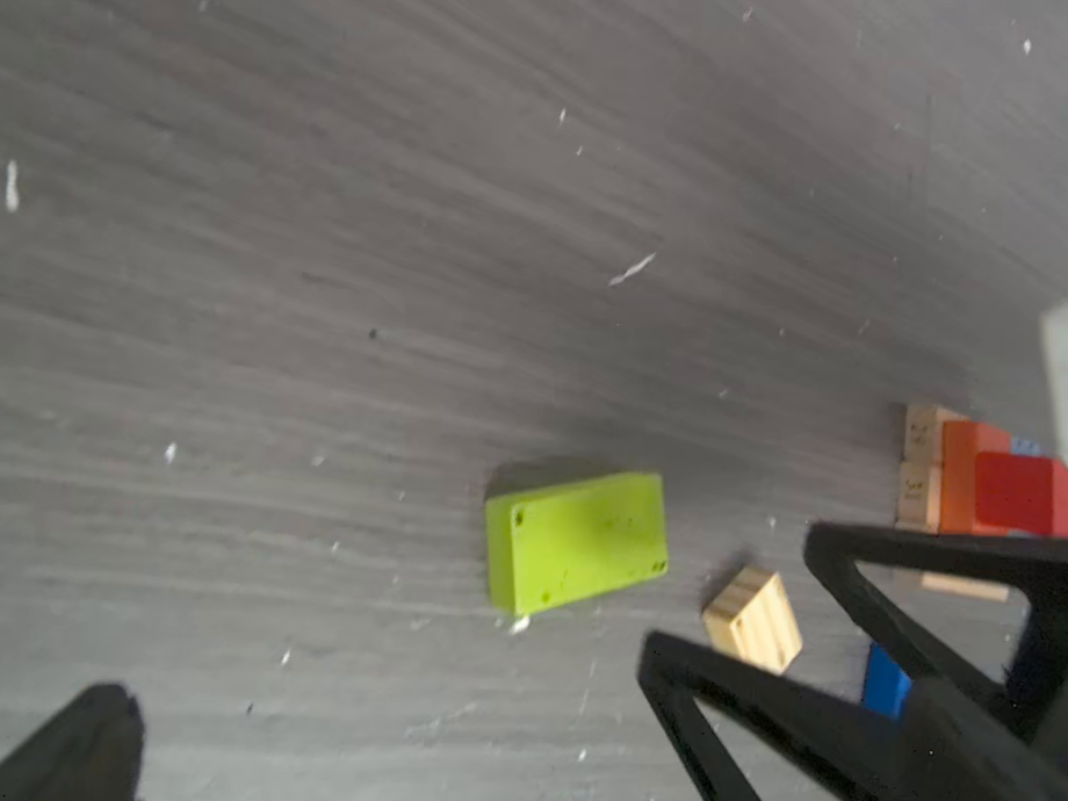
What is the direct line distance between the lime green block seen at (576, 542) and the tan cube seen at (747, 620)? No need to be exact.
3 in
is the lime green block over 0.6 in wide
a. No
b. Yes
b.
